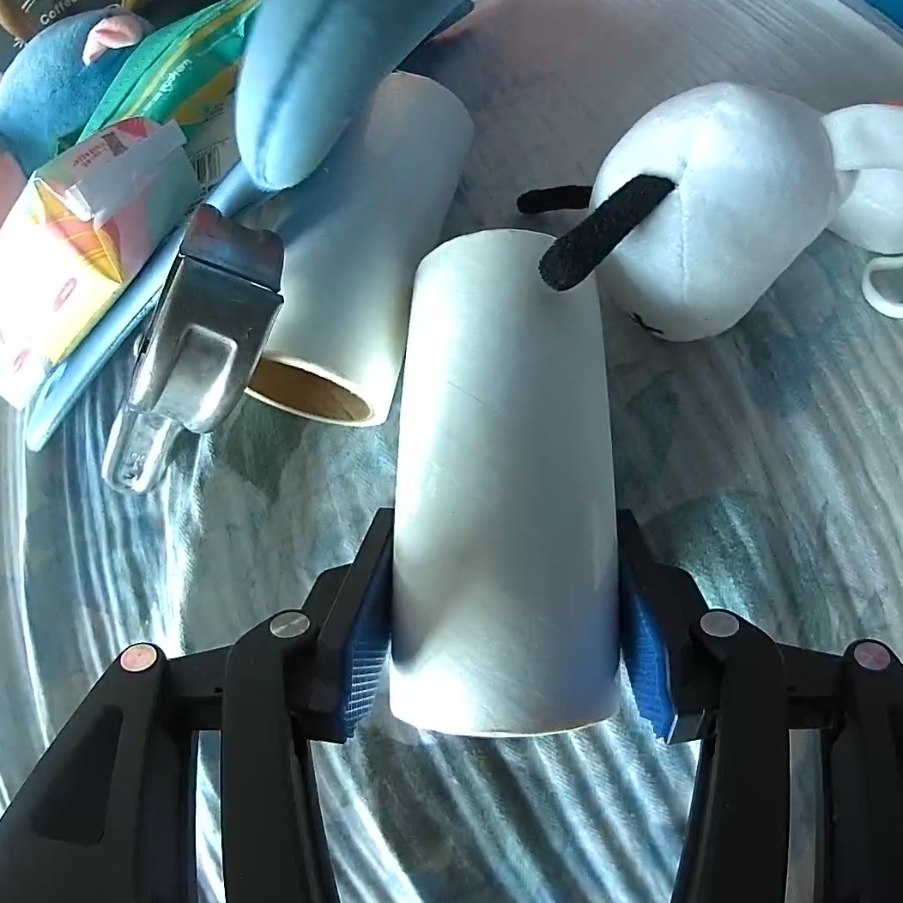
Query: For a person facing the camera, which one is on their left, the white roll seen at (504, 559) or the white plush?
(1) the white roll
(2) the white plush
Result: (2)
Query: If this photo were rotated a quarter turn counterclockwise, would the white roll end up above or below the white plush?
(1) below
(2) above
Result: (1)
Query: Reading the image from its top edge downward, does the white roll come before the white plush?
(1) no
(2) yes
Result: (1)
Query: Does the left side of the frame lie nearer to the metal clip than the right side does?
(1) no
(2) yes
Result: (2)
